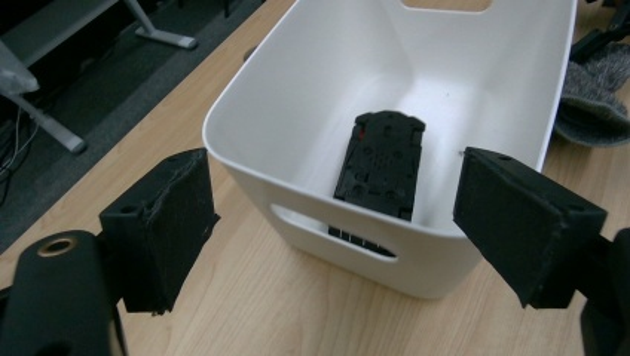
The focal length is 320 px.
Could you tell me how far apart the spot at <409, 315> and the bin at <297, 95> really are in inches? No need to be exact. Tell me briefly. Around 8 inches, point to point.
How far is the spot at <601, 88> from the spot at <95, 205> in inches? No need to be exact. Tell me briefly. 22 inches
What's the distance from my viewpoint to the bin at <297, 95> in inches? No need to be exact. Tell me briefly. That's 12 inches.
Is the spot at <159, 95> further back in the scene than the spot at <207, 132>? yes
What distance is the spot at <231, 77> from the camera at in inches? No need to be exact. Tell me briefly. That's 18 inches.
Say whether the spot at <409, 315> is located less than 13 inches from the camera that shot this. yes
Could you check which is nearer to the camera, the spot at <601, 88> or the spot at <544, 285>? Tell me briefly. It's the spot at <544, 285>.
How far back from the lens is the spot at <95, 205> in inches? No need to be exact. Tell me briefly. 15 inches, roughly.
